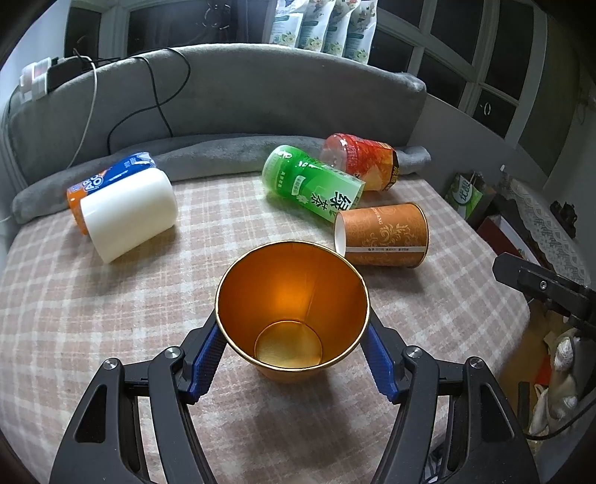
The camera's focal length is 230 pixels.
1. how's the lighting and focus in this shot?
it's fairly well lit and mostly sharp, with dark windows behind and a wide-angle look.
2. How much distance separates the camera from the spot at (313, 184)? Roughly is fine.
249mm
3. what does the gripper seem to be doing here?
it seems to be picking up or moving a cup with a shiny gold inside.
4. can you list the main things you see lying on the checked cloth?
a white cup, a blue and orange container, a green bottle, a red bottle and an orange-brown paper cup
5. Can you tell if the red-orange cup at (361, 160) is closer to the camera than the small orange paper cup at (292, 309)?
No
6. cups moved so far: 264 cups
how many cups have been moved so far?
264 cups
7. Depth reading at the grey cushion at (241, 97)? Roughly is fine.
284mm
